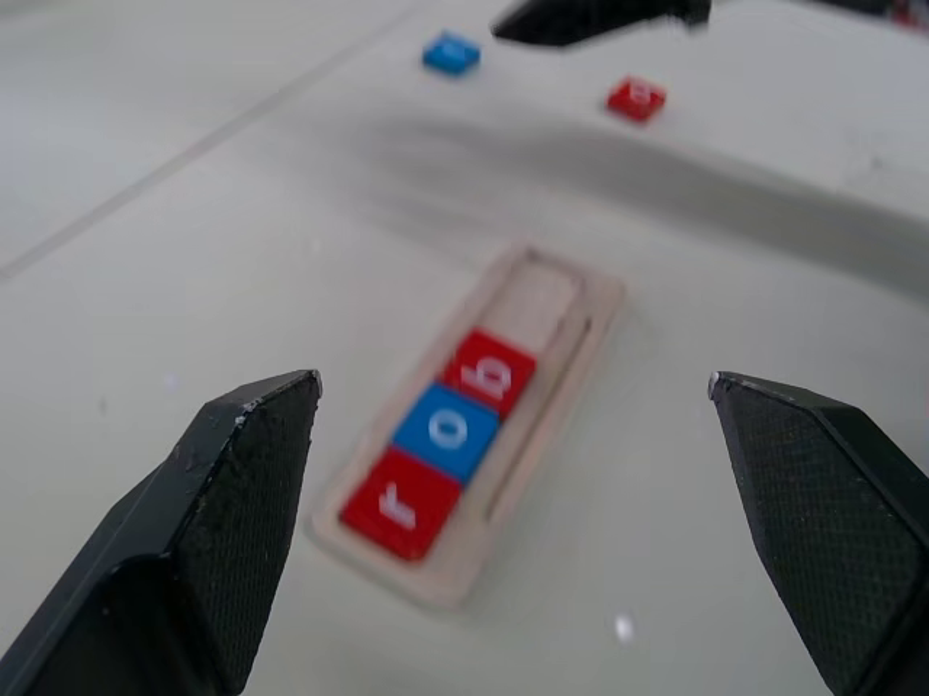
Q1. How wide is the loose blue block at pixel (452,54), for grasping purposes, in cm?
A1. Approximately 3.5 cm.

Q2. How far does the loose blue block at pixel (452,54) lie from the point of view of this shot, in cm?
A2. About 38.3 cm from the camera.

